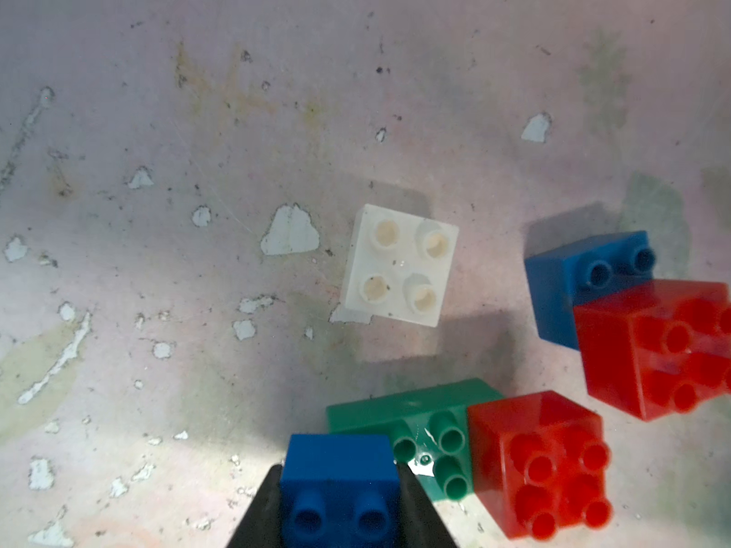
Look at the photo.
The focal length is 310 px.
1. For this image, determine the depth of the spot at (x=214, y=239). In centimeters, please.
10.2
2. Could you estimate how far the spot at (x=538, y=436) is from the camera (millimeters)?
91
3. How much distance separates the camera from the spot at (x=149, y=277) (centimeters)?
9.9
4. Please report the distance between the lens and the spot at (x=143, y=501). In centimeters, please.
10.3
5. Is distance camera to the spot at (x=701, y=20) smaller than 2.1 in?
No
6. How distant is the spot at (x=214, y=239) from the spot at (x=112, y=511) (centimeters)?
10.2
